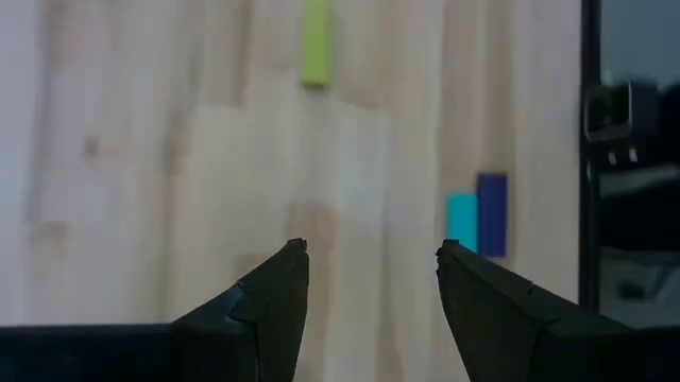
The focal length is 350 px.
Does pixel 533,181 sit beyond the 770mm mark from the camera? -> Nope.
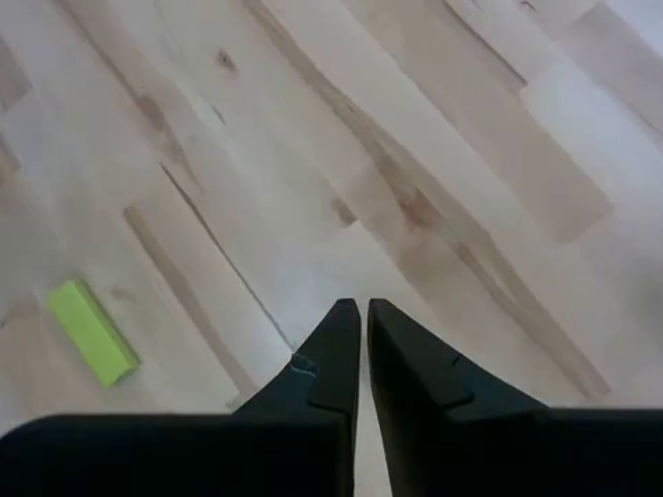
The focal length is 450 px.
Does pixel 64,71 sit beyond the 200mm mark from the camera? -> Yep.
